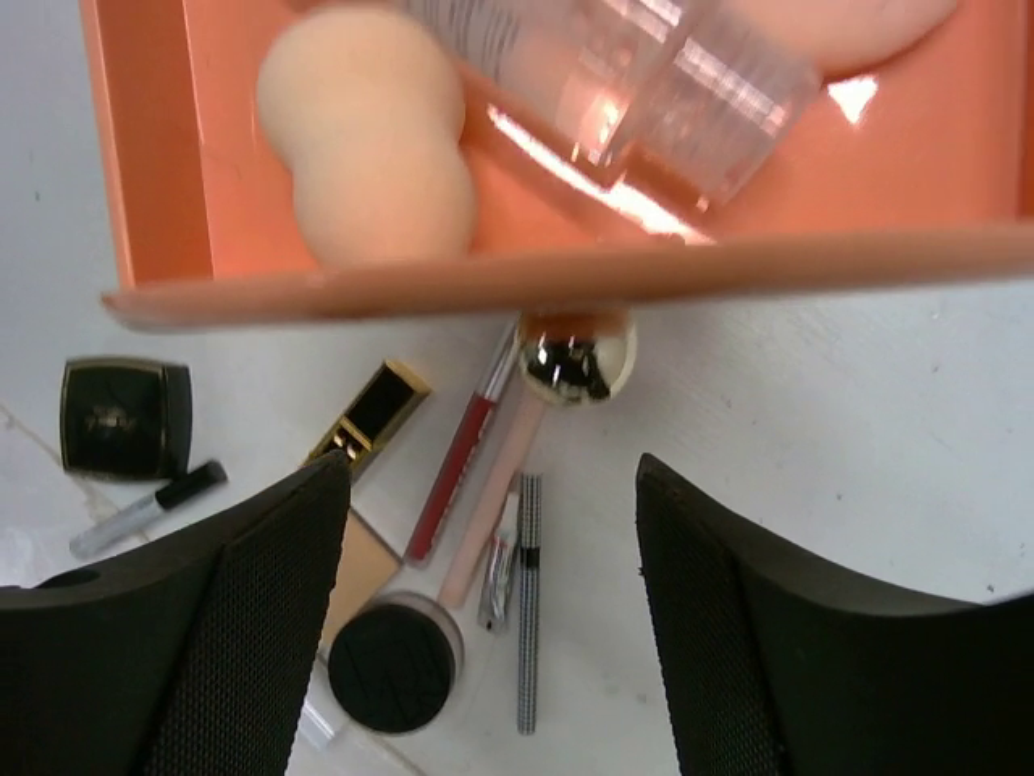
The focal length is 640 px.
The real-world width of the compact at (396, 658) is close to 2.6 in.
The direct distance between the red pencil at (479, 411) and the compact at (396, 658) works out to 4.9 in.
From the look of it, the compact at (396, 658) is 11.8 in from the camera.
The picture puts the red pencil at (479, 411) at a depth of 12.1 in.
